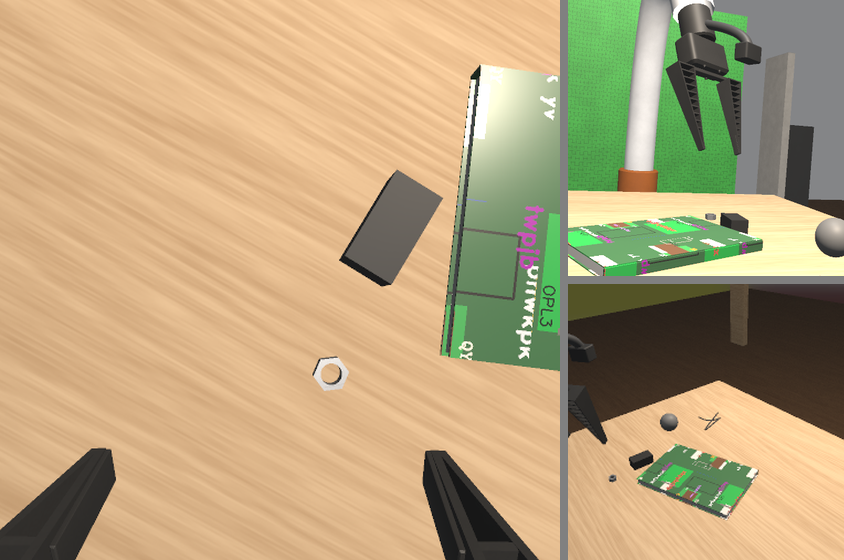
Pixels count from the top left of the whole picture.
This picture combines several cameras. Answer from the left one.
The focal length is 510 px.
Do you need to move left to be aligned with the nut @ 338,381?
No.
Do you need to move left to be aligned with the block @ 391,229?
No.
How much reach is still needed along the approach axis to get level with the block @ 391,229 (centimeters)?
Approximately 9.7 cm.
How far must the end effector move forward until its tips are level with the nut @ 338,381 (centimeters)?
Approximately 8.3 cm.
